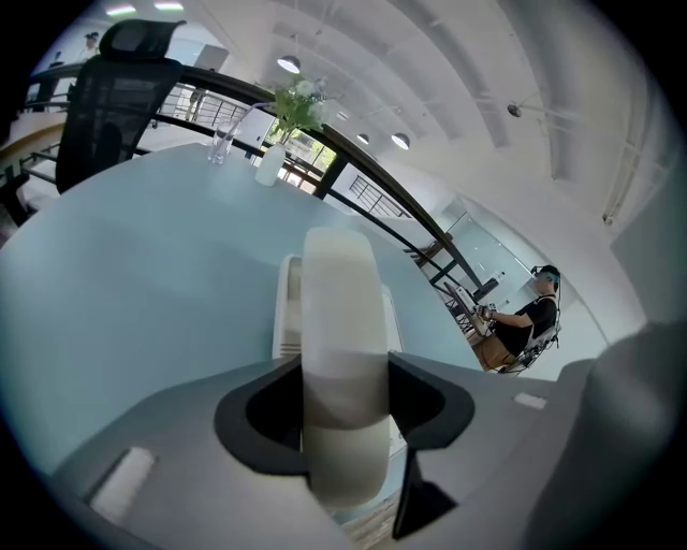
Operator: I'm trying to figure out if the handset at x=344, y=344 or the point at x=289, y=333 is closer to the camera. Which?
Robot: handset at x=344, y=344
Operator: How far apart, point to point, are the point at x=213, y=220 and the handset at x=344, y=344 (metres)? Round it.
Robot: 0.27
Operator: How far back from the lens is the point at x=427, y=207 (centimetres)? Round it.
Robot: 376
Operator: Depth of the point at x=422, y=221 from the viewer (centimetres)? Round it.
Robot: 96
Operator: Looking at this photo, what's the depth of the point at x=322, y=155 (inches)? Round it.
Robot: 203
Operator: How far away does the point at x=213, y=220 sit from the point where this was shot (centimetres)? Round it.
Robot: 21
